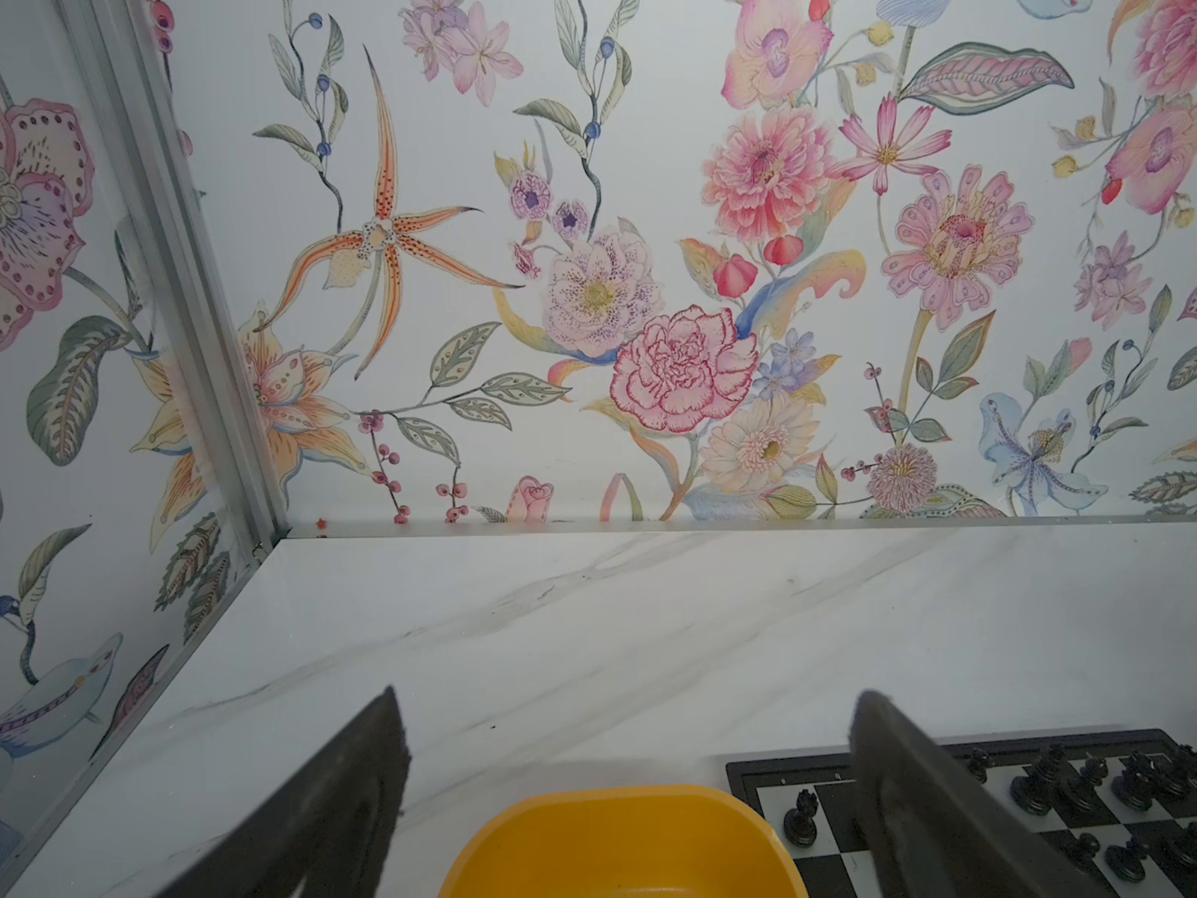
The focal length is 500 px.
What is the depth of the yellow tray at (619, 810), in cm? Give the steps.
Physical span ~ 14.6 cm
Opposite edges: (470, 841), (781, 841)
Span in pixels = 781 - 470 = 311 px
Distance = focal length * physical span / span in pixels = 500 * 14.6 / 311 = 23.5 cm
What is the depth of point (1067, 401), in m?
0.606
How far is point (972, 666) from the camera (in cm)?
41.8
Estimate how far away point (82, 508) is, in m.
0.361
